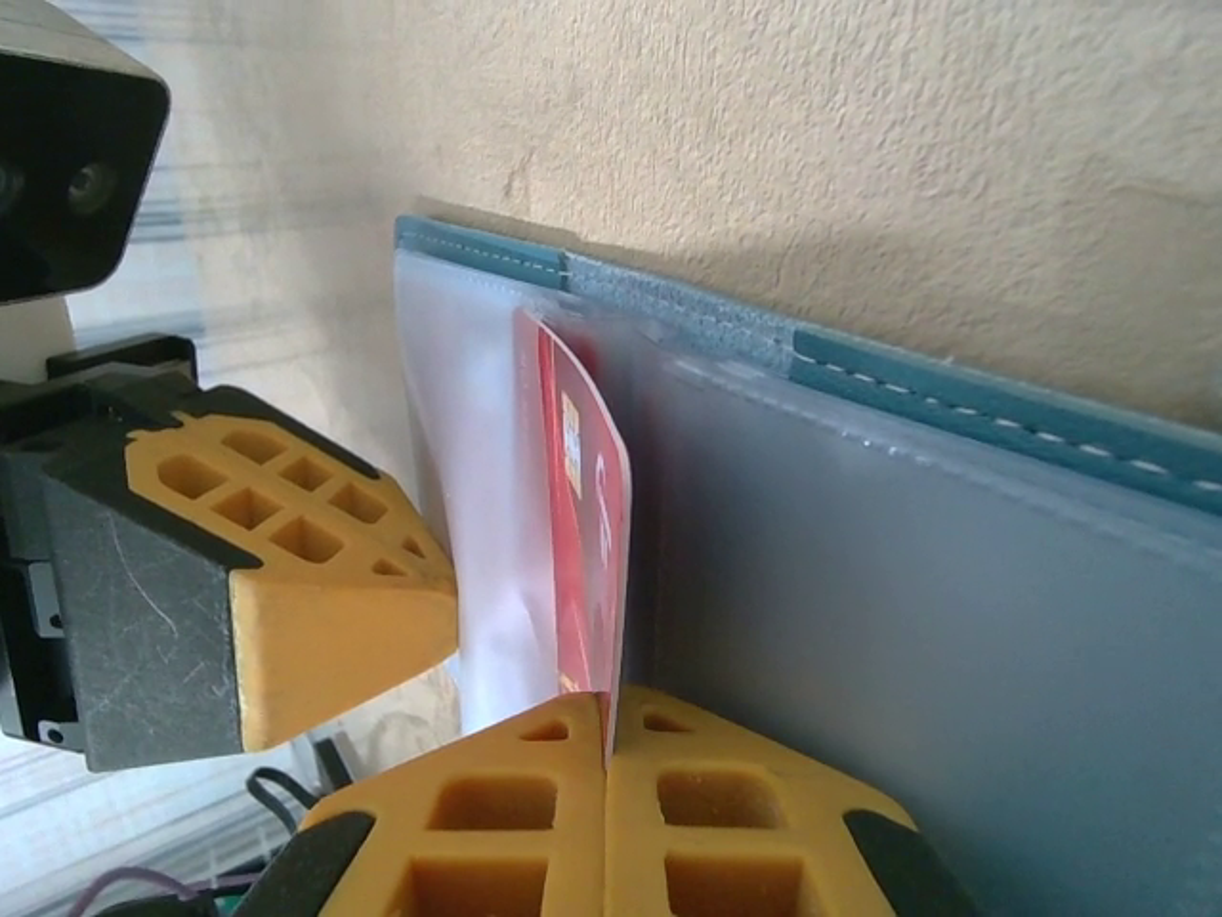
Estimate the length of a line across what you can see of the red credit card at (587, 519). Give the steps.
Physical size ≈ 4.4 cm
Edges: (565, 345), (614, 727)
Apparent size = √((614 - 565)² + (727 - 345)²) = 385 px
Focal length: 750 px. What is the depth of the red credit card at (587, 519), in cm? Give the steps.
Distance from the camera = focal length · physical size / apparent size = 750 · 4.4 / 385 = 8.6 cm
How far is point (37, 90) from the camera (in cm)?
11.0
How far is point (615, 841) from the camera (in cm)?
6.0
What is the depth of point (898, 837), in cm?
6.0
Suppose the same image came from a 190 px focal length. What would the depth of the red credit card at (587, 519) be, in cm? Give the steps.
Distance from the camera = focal length · physical size / apparent size = 190 · 4.4 / 385 = 2.2 cm
